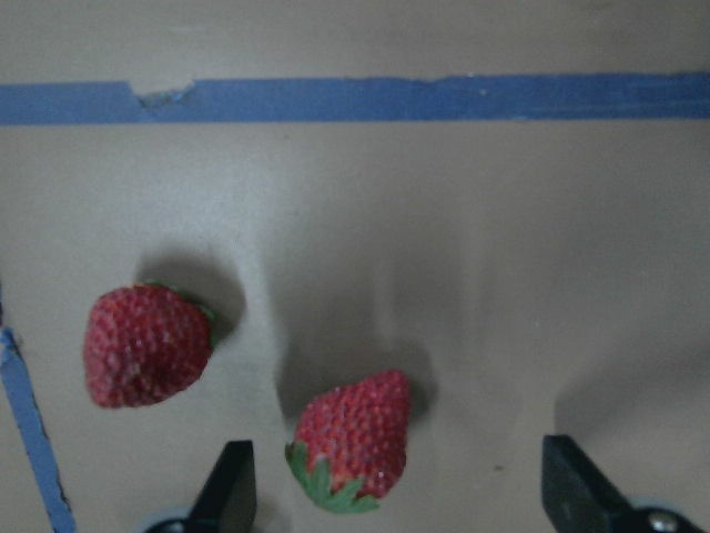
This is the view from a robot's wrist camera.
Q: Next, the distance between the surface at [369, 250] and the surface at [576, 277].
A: approx 2.1 inches
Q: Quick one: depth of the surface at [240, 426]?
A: Maybe 6.3 inches.
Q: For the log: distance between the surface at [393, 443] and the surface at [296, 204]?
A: Roughly 2.6 inches.
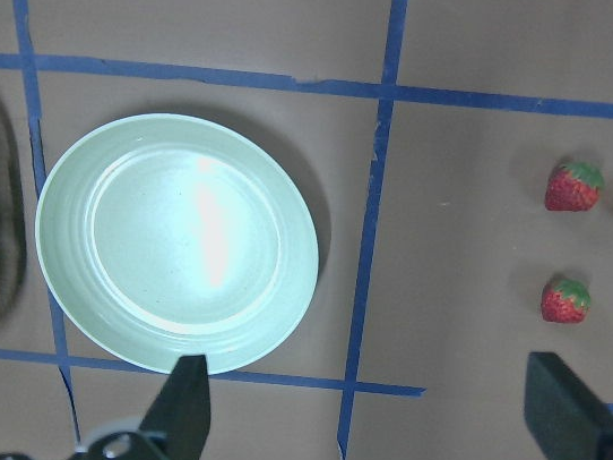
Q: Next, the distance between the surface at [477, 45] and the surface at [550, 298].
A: approx 7.2 inches
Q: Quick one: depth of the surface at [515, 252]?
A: Maybe 15.0 inches.
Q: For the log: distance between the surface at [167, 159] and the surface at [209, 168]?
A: Roughly 1.1 inches.
